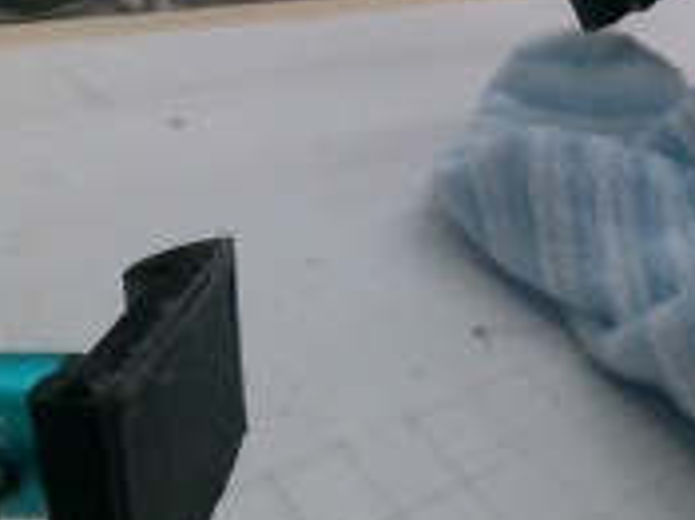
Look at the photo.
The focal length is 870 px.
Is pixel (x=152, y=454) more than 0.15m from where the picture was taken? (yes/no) No.
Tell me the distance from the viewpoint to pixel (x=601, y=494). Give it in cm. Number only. 20.0
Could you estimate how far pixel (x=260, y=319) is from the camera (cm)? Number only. 24.4
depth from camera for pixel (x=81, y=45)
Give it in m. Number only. 0.390
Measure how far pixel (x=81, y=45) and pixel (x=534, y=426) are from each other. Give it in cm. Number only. 27.5
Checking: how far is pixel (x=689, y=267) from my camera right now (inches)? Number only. 9.2
